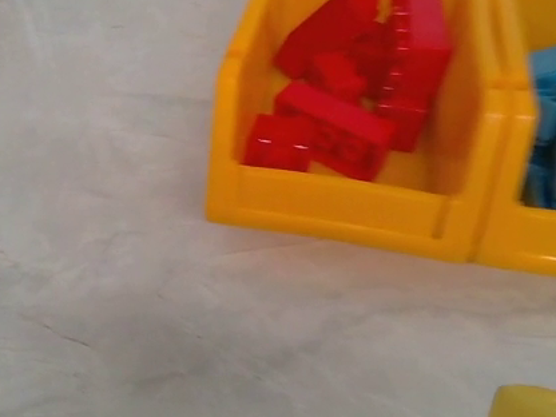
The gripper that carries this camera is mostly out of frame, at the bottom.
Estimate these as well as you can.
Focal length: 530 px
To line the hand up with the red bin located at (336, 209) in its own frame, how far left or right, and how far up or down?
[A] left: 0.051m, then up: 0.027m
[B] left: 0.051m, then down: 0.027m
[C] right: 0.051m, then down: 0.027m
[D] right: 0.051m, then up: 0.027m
[C] right: 0.051m, then down: 0.027m
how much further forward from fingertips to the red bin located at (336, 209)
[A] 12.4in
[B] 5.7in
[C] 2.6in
[B] 5.7in
